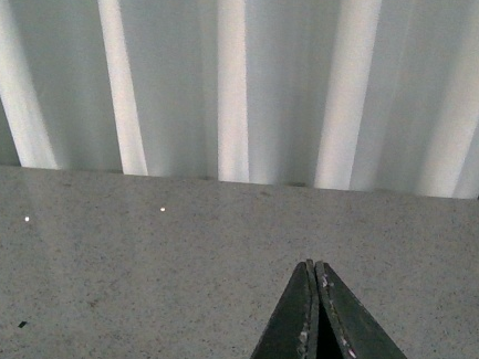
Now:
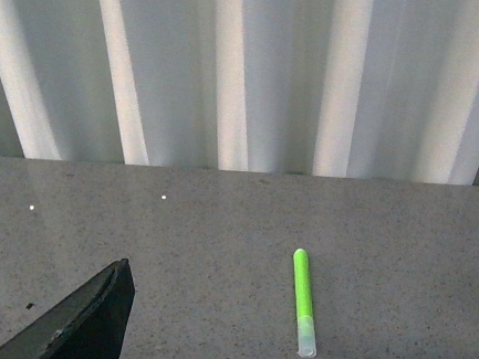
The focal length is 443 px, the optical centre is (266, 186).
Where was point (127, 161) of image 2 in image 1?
[126, 171]
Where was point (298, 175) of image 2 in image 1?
[300, 187]
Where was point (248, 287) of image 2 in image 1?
[248, 306]
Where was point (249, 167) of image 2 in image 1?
[250, 178]
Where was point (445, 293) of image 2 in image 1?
[451, 313]
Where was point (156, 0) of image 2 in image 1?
[157, 8]
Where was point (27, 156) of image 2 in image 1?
[23, 165]
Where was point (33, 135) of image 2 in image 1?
[30, 143]
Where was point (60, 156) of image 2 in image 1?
[57, 165]
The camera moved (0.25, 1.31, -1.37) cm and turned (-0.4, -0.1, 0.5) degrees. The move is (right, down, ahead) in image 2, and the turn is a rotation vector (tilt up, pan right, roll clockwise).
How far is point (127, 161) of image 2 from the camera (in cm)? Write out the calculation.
Match in image 1: (126, 171)
Lens distortion: small
Corrected for the turn = (126, 171) rotated by (0.4, 0.1, -0.5) degrees = (127, 169)
Parallax in y = 169 - 161 = 8 px, too small to triangulate
Estimated depth ~ 68.7 cm
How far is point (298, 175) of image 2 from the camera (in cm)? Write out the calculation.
Match in image 1: (300, 187)
Lens distortion: small
Corrected for the turn = (300, 187) rotated by (0.4, 0.1, -0.5) degrees = (301, 184)
Parallax in y = 184 - 175 = 9 px, too small to triangulate
Estimated depth ~ 67.9 cm
